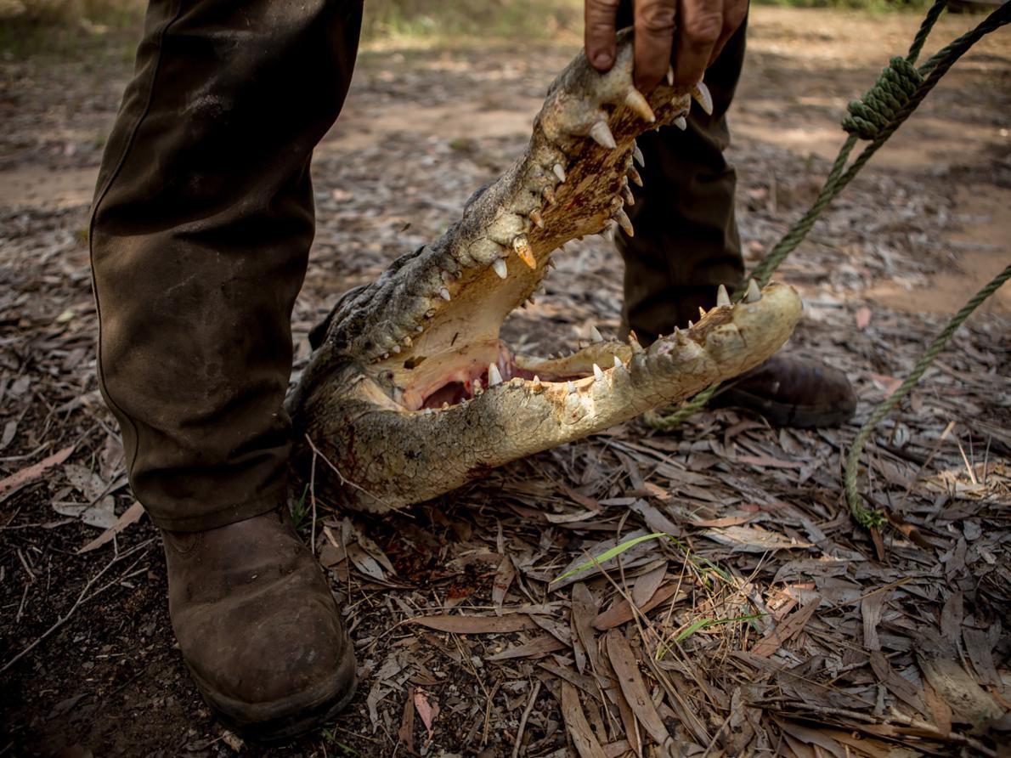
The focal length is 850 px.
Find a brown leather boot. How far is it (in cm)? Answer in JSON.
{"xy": [259, 625], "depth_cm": 53.3}
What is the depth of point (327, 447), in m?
0.657
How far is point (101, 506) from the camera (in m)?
0.683
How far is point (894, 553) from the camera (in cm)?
65.5
